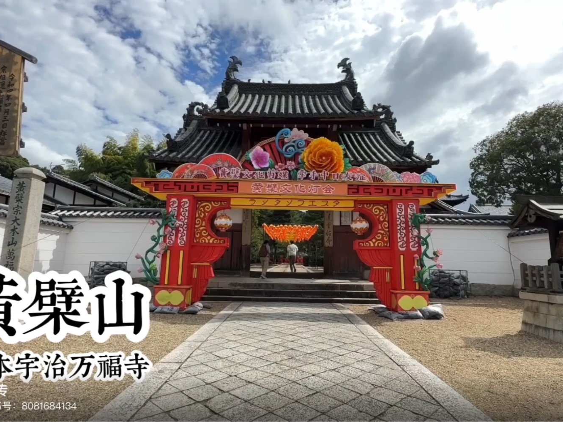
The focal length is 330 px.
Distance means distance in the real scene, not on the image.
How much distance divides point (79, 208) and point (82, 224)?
2.94 feet

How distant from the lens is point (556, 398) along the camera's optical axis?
3171 millimetres

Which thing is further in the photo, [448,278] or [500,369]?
[448,278]

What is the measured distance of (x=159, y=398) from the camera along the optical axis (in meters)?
2.94

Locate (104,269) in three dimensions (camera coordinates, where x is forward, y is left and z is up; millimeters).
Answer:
(10638, 5690, -1885)

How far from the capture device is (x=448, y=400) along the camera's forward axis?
9.76ft

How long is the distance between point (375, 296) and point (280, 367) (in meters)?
6.57

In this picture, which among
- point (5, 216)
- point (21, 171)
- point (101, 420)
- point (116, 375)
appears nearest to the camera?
point (101, 420)

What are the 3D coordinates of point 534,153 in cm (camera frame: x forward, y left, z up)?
(2352, -1794, 410)

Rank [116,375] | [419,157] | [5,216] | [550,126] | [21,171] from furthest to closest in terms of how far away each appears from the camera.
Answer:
[550,126]
[419,157]
[5,216]
[21,171]
[116,375]

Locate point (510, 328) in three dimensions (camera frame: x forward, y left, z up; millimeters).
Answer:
(6364, -4392, -2258)

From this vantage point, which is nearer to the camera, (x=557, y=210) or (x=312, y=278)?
(x=557, y=210)

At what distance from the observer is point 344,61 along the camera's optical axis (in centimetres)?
1693

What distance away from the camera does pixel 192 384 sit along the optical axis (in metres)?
3.27

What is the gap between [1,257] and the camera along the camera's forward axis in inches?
192

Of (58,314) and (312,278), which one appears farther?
(312,278)

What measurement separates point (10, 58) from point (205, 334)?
16.5 ft

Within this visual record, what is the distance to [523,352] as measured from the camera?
4.75 m

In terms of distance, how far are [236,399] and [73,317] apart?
2383 mm

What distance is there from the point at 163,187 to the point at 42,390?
4988mm

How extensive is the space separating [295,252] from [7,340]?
1420 cm

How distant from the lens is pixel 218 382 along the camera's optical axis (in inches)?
132

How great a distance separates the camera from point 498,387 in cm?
342
